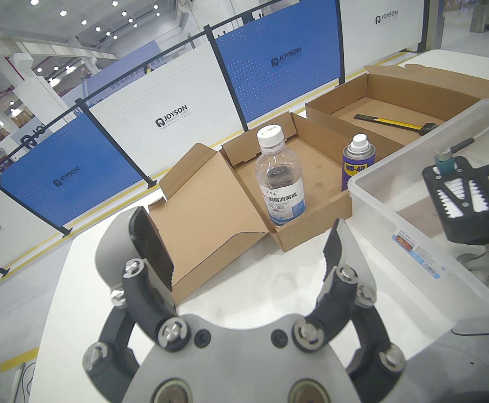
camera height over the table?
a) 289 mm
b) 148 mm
a
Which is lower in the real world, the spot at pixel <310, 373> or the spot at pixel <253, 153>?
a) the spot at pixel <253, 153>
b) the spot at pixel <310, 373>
a
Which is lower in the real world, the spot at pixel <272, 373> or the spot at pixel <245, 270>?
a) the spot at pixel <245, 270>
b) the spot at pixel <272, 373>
a
